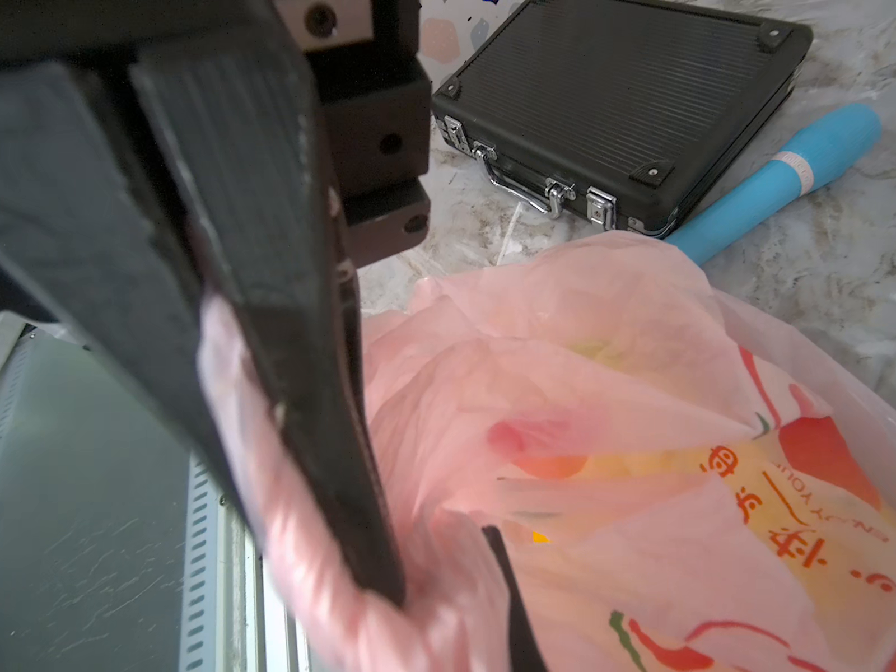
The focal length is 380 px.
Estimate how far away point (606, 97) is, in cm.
34.1
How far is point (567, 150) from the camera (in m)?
0.332
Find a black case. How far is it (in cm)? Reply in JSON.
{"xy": [616, 99], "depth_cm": 33.7}
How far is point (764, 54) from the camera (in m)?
0.306
